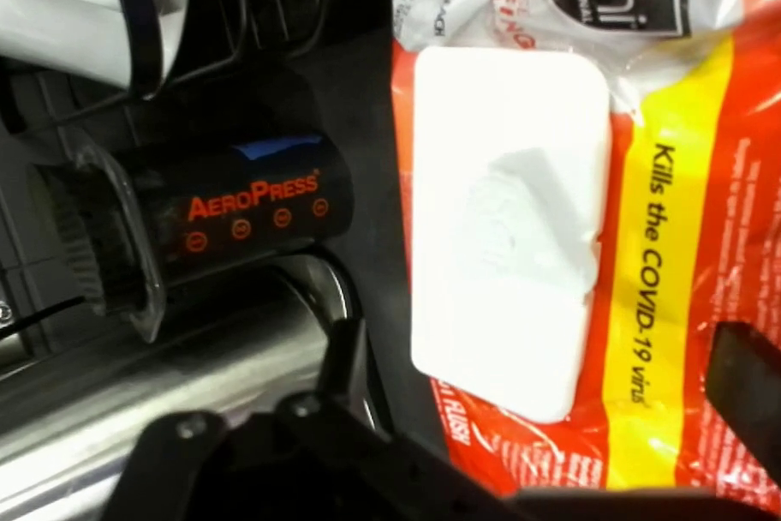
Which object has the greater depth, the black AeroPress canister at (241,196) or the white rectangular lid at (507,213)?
The black AeroPress canister is deeper.
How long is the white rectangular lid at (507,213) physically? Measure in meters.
0.110 m.
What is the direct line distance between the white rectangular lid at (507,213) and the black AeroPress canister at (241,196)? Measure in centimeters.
The distance is about 17.4 cm.
